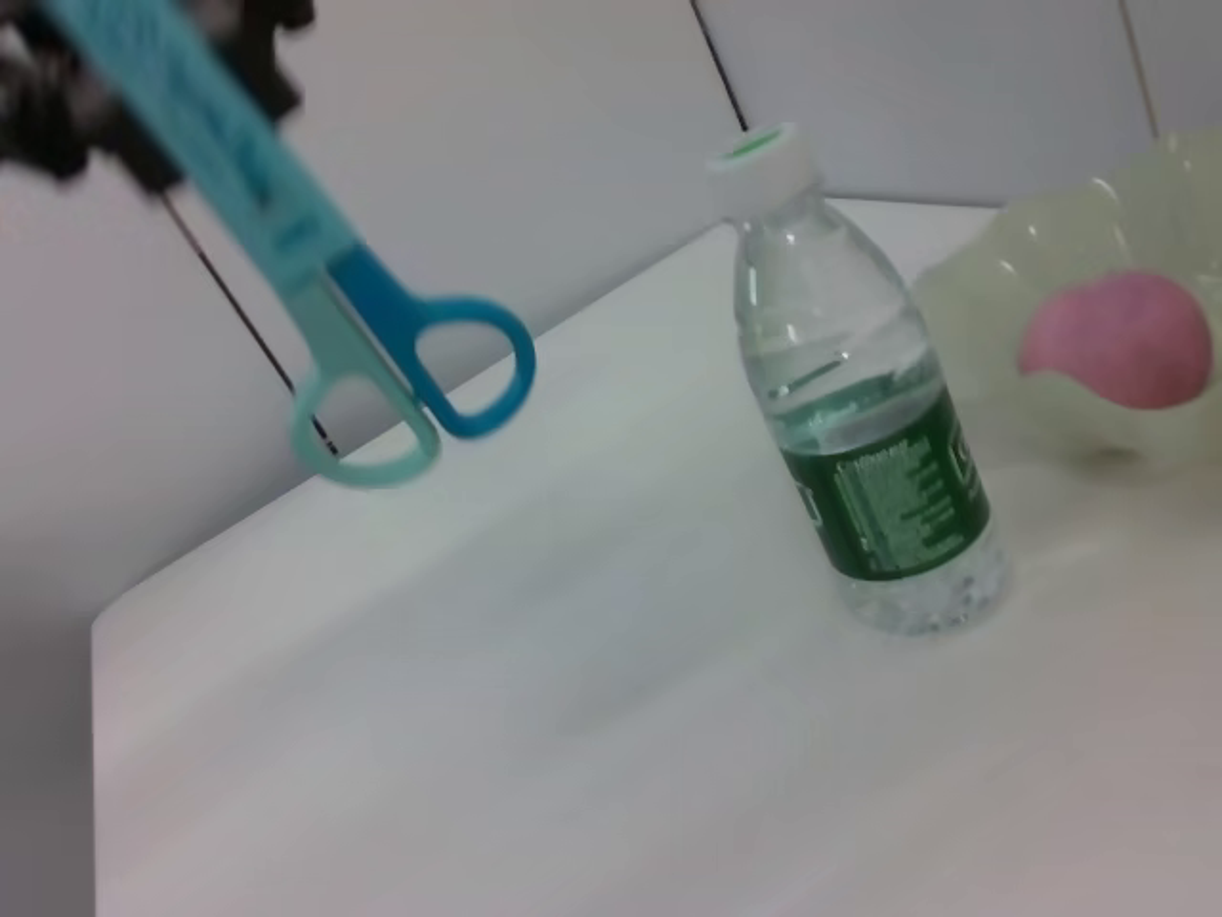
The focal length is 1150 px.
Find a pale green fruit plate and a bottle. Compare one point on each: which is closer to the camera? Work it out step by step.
Pale green fruit plate: pixel (1032, 268), depth ≈ 54.2 cm
Bottle: pixel (854, 390), depth ≈ 36.3 cm
Comparison: 36.3 < 54.2
Closer to the camera: bottle
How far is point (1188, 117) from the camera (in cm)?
55.0
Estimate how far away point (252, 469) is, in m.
0.86
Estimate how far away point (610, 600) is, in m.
0.52
